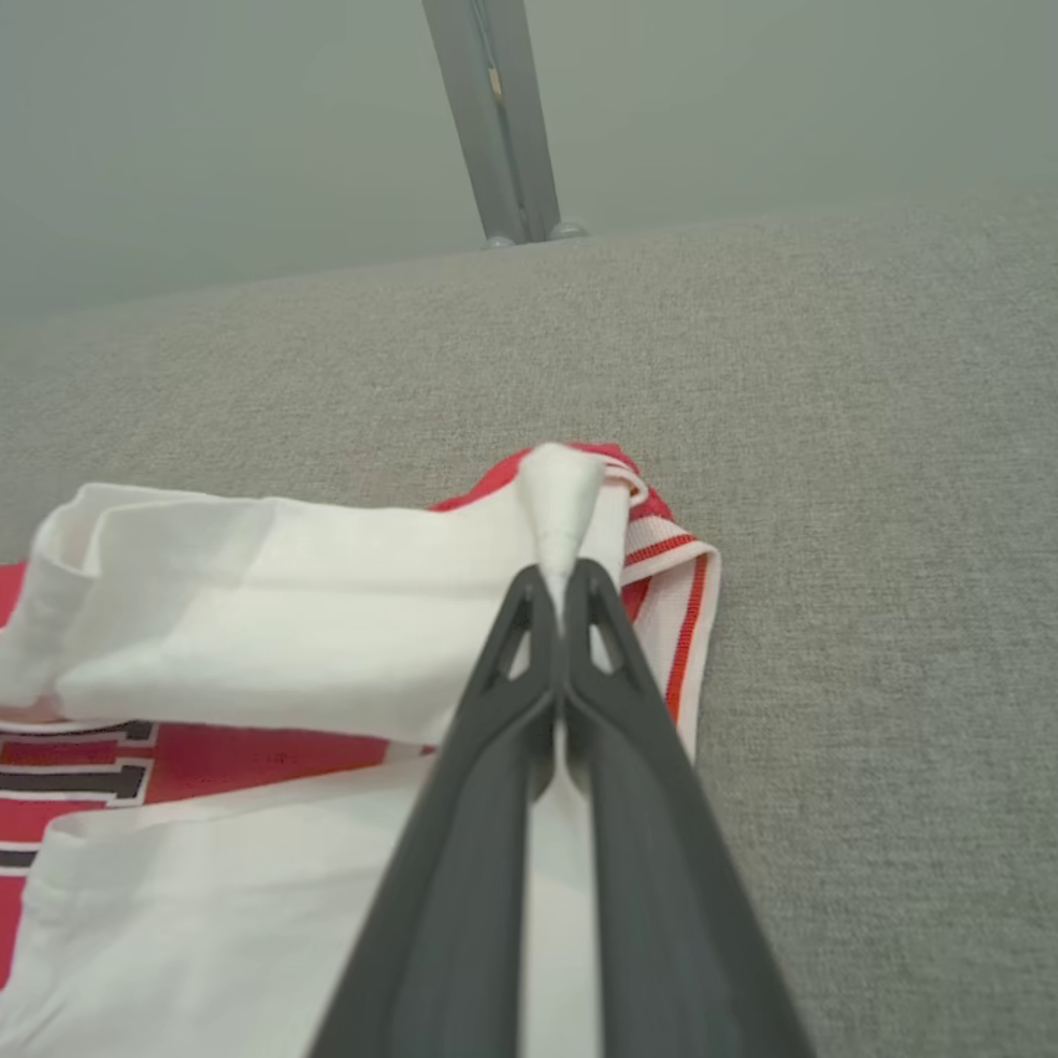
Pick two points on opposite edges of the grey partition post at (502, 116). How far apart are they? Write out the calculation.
Actual size ≈ 7.2 cm
Endpoints: (458, 128), (539, 107)
Size in pixels = √((539 − 458)² + (128 − 107)²) = 84 px
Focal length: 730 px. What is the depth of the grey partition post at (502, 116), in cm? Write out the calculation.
Depth = focal length × actual size ÷ size in pixels = 730 × 7.2 ÷ 84 = 62.6 cm
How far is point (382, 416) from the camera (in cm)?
27.4
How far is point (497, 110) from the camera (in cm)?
61.5
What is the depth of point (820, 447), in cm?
22.4
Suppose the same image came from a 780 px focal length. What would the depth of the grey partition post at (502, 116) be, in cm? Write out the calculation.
Depth = focal length × actual size ÷ size in pixels = 780 × 7.2 ÷ 84 = 66.9 cm
